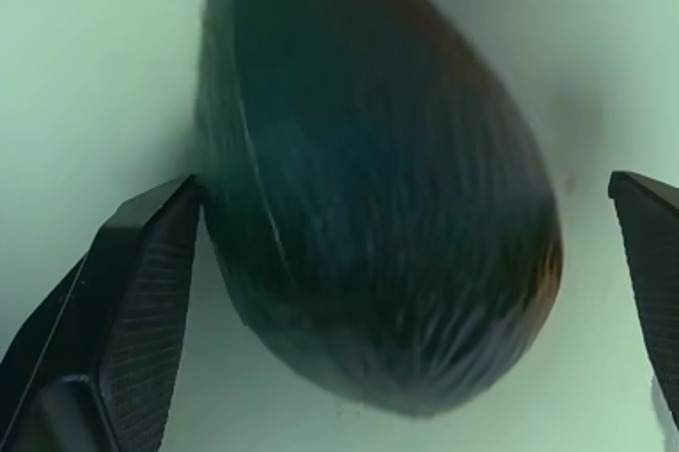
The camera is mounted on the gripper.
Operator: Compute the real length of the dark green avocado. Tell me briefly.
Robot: It's about 0.082 meters long.
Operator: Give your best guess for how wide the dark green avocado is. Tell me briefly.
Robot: That'd be about 0.056 meters.
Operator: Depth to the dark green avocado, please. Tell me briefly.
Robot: I'd estimate 0.104 meters.
